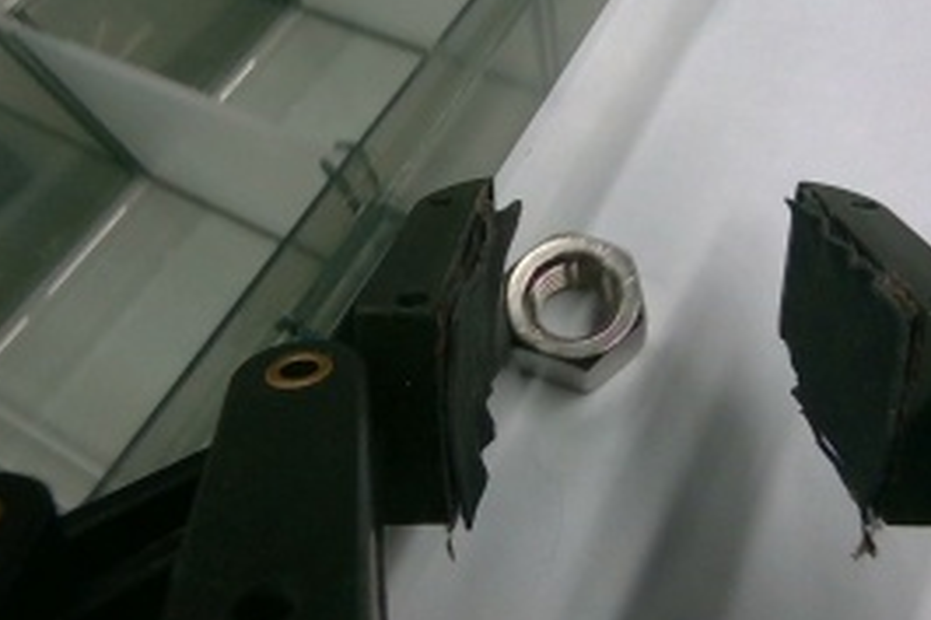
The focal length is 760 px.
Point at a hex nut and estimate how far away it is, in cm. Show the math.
Position in the image: (572, 260)
Edge pixels: (577, 236), (577, 387)
Span in pixels = 387 - 236 = 151 px
Real span: about 2.3 cm
Distance from the camera = focal length * real span / span in pixels = 760 * 2.3 / 151 = 11.6 cm
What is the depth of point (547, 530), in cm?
11.1
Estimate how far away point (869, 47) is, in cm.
15.2
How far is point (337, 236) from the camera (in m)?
0.095
